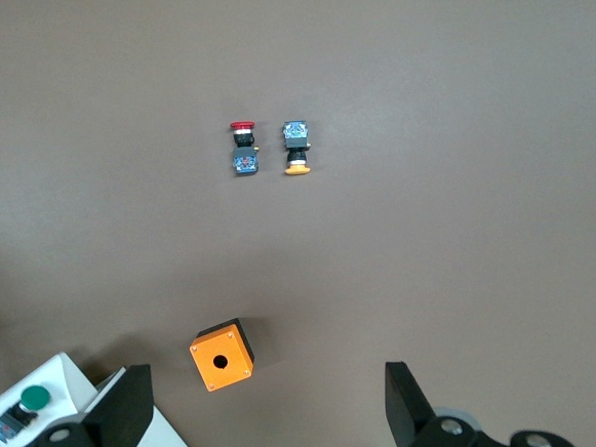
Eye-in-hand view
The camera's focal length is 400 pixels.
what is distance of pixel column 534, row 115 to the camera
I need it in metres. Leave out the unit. 0.628
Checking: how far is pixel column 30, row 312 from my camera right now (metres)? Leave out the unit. 0.650
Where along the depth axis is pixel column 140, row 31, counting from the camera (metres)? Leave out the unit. 0.606
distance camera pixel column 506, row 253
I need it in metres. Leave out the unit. 0.651
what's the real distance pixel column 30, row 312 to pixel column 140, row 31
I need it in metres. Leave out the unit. 0.490
